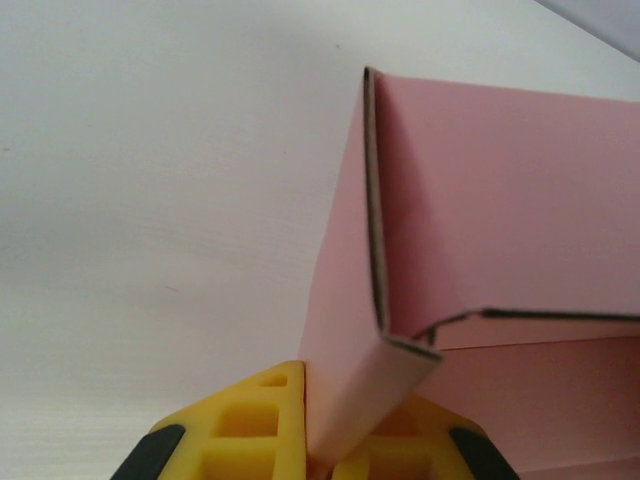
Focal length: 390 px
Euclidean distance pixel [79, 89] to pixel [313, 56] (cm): 15.3
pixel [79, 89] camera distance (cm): 21.0
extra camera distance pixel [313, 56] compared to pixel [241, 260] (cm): 5.0
